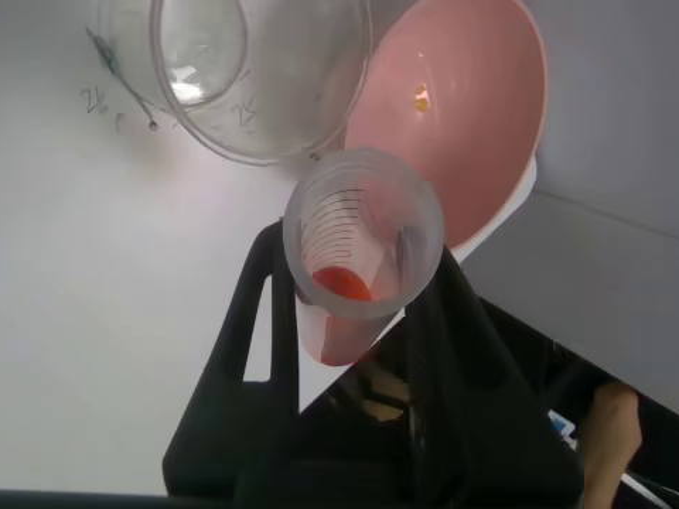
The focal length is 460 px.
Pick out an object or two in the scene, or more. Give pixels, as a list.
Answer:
- clear beaker [256, 71]

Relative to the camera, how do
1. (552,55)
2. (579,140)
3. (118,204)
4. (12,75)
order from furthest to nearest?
(579,140)
(552,55)
(118,204)
(12,75)

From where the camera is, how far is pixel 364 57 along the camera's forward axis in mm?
212

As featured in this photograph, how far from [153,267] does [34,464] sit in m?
0.15

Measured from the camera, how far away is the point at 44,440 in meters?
0.27

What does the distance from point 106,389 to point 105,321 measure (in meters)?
0.05

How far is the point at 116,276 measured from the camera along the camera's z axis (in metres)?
0.26

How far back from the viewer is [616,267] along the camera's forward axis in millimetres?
433

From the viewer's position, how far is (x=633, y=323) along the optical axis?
1.437ft

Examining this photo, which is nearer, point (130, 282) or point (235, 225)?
point (130, 282)

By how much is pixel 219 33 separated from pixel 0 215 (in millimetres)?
142

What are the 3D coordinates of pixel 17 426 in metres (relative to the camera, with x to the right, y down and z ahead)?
(-0.192, 0.103, 0.259)

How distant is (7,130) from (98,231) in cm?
6.4

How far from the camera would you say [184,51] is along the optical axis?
0.747 feet

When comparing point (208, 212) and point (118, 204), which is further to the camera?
point (208, 212)

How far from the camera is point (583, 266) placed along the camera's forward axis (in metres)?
0.47

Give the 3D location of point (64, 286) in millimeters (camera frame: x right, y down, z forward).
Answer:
(-152, 18, 242)

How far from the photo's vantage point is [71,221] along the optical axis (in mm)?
231
